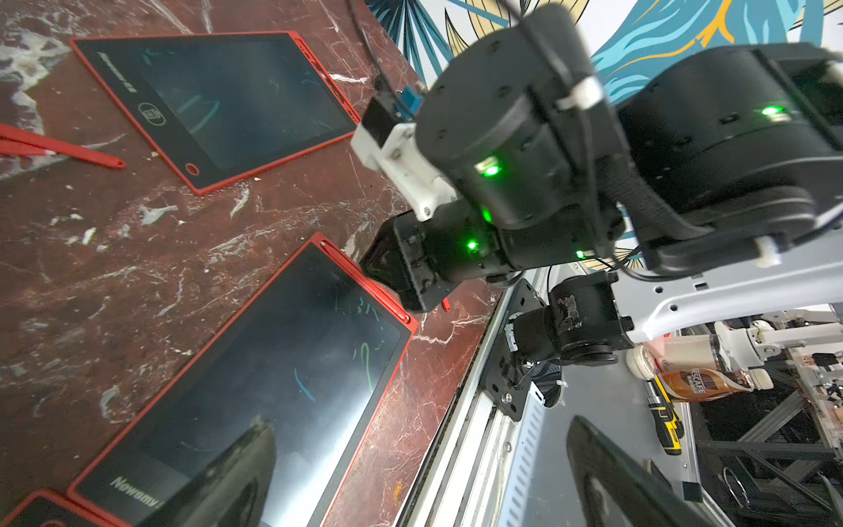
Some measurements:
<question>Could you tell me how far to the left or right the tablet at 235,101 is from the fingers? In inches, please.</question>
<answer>left by 7.3 inches</answer>
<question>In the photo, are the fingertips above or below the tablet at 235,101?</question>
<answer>below</answer>
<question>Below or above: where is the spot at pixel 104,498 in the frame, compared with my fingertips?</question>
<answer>below</answer>
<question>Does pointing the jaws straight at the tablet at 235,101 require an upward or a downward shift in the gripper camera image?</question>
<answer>up</answer>
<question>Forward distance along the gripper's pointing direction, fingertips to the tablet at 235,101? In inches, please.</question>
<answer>approx. 10.7 inches</answer>
